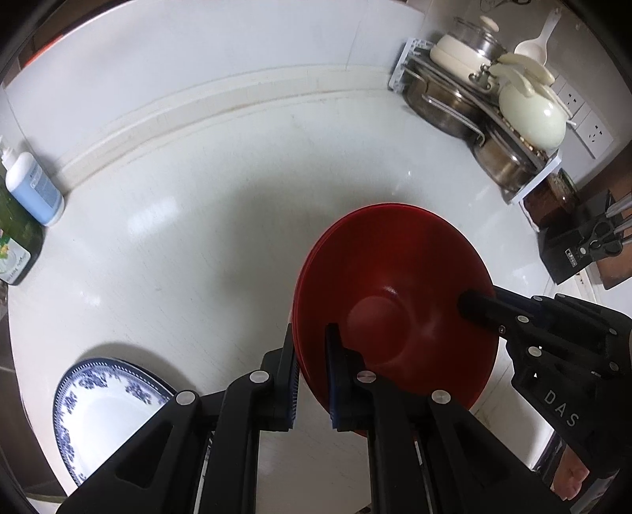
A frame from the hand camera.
Find the depth of the point at column 197, row 461. (in inches) Answer: ~1.9 inches.
In three-dimensional space, how far apart are the point at column 197, row 461 and the point at column 274, row 141? (in inches) Answer: ~13.5 inches.
please estimate depth for the point at column 274, row 141
(in inches) Answer: ~11.8 inches.
Find the distance between the point at column 442, row 138 and the camera. (in inches) Answer: ~15.4 inches.
Q: distance between the point at column 248, row 324 and the point at column 456, row 385? (in inches) Answer: ~6.7 inches.
